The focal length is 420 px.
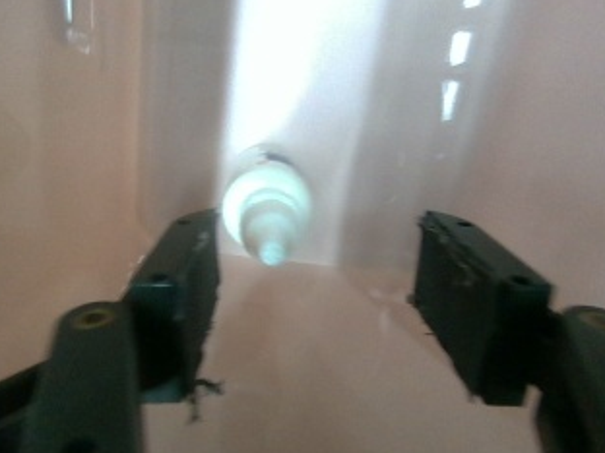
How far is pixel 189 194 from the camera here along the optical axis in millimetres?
183

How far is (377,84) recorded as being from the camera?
173mm

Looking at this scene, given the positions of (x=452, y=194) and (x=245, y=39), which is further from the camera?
(x=452, y=194)

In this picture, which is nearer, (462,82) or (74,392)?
(74,392)

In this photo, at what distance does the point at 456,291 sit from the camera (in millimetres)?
87

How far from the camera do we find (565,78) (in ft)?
0.553

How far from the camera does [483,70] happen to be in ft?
0.572

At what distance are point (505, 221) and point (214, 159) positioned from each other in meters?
0.129

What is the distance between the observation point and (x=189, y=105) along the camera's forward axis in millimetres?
170

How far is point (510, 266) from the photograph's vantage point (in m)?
0.078

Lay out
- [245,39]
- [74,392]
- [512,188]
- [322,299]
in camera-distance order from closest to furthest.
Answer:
[74,392]
[245,39]
[512,188]
[322,299]

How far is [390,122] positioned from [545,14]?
0.226ft

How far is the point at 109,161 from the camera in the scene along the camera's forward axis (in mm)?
170

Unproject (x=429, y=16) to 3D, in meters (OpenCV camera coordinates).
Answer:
(0.049, -0.082, 0.165)

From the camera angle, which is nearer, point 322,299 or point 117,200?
point 117,200

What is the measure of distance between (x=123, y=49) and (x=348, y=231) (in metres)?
0.121

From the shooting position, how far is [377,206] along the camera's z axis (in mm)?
192

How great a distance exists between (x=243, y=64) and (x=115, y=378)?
141 mm

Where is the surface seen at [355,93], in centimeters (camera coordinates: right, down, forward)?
(2.2, -5.4, 17.4)

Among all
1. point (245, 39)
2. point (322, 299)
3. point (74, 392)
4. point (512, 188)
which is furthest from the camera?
point (322, 299)

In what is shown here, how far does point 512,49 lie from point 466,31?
20 mm

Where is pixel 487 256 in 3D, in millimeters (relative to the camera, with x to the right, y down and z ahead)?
(35, 6, 82)

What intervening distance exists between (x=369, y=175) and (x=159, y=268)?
0.418ft
